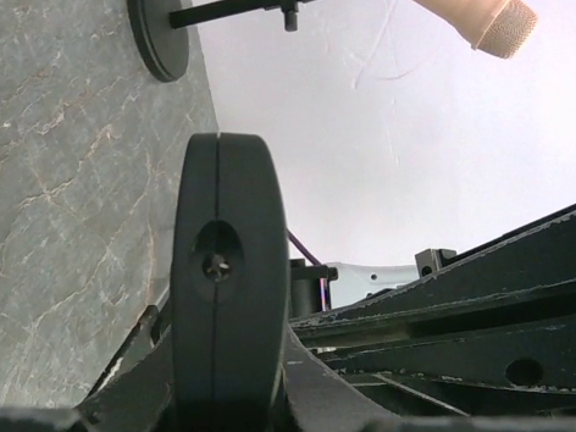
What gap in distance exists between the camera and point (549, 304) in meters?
0.16

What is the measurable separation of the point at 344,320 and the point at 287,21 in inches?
15.79

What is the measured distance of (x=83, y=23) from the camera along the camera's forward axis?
40.2 cm

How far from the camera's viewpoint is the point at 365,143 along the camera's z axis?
30.60 inches

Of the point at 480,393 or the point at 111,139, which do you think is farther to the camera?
the point at 111,139

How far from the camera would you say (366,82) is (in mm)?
746

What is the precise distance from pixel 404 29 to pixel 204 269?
0.71 meters

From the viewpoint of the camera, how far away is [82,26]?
0.40 metres

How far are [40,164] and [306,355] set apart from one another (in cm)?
28.6

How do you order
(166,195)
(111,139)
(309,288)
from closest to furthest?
(111,139) → (309,288) → (166,195)

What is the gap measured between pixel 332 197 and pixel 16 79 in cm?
55.5

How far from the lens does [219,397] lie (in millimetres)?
68

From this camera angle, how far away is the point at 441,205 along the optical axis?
799mm

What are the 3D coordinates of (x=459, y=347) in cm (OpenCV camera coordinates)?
(5.1, 3.9, 16.0)

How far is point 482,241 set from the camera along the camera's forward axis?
81.2 cm

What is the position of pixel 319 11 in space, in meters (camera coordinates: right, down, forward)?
(0.039, -0.270, 0.718)

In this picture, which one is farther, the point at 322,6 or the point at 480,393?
the point at 322,6

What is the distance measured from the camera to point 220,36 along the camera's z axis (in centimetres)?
74.1

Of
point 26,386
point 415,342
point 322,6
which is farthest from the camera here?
point 322,6

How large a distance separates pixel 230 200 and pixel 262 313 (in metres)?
0.02

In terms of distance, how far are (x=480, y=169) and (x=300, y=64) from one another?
0.29 metres

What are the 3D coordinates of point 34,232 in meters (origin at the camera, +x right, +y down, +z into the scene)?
(-0.159, 0.010, 0.315)

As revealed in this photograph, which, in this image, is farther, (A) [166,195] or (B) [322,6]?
(B) [322,6]
